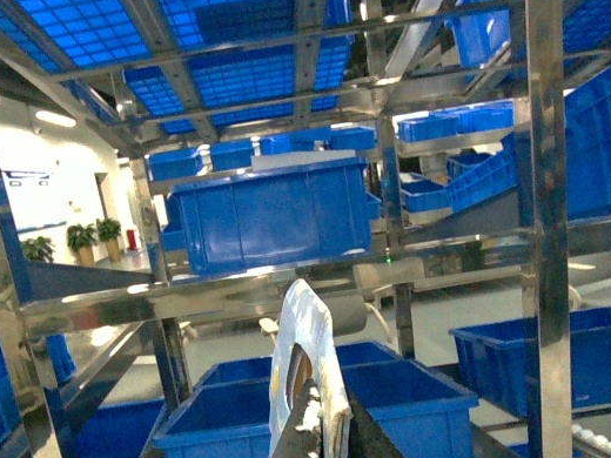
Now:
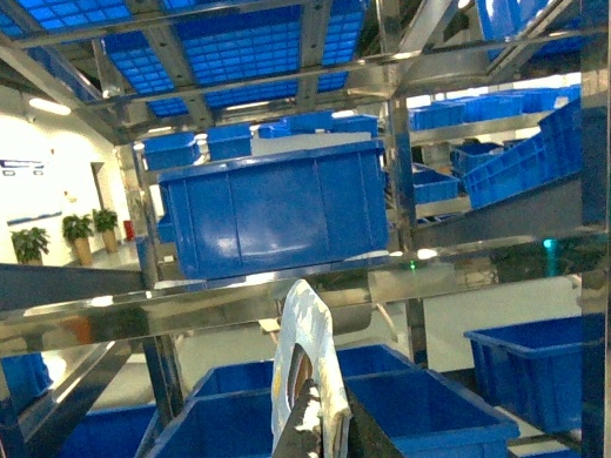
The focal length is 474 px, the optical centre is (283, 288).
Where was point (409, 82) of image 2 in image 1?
[395, 102]
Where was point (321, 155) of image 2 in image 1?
[312, 169]
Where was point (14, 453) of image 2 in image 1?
[58, 418]
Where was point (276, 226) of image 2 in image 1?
[274, 231]
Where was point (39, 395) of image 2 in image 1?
[65, 380]
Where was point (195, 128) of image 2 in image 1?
[201, 143]
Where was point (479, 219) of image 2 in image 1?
[452, 223]
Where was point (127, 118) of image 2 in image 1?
[140, 135]
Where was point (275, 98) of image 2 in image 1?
[273, 116]
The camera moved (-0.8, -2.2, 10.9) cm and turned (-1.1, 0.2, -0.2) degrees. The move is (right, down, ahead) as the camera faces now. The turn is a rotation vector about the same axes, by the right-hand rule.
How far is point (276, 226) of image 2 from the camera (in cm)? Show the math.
In image 1: (274, 231)
Lens distortion: small
Corrected for the turn = (274, 231) rotated by (1.1, -0.2, 0.2) degrees = (273, 222)
Disparity in y = 222 - 226 = -4 px, too small to triangulate
Depth: about 71.7 cm
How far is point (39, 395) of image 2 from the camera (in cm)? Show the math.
In image 1: (65, 380)
Lens distortion: small
Corrected for the turn = (65, 380) rotated by (1.1, -0.2, 0.2) degrees = (63, 370)
Disparity in y = 370 - 395 = -25 px
Pixels from centre = 370 - 288 = 82 px
Depth = (focal length * move down - pixels from centre * move ahead) / disparity = (474 * (-2.2) - 82 * 10.9) / (-25) = (-1042.8 - 893.8) / (-25) = -1936.6 / (-25) = 77.5 cm
